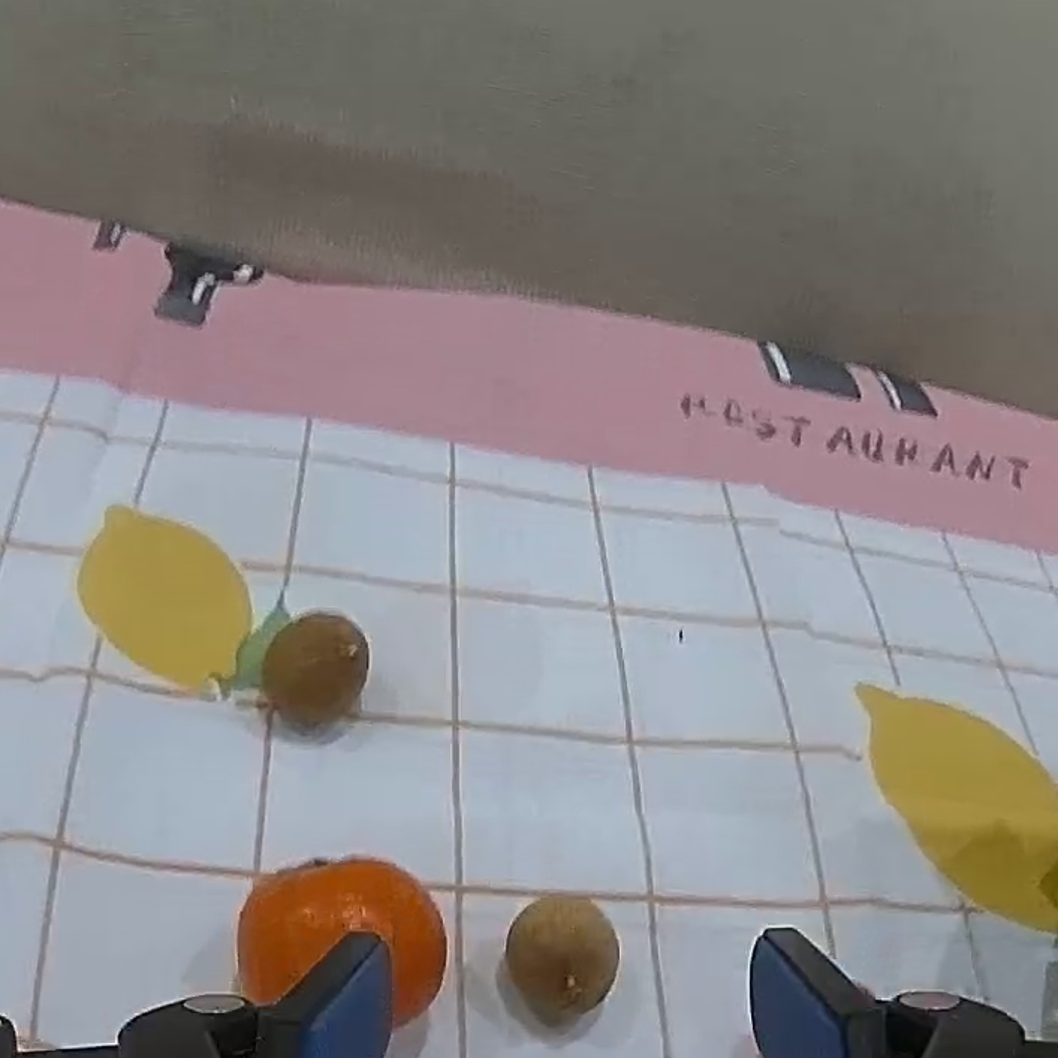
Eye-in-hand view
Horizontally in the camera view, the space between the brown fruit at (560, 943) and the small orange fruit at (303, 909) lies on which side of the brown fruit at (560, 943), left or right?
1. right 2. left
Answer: 2
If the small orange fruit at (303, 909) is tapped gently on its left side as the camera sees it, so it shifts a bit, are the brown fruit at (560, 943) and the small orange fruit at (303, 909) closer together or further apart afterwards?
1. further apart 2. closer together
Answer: 2
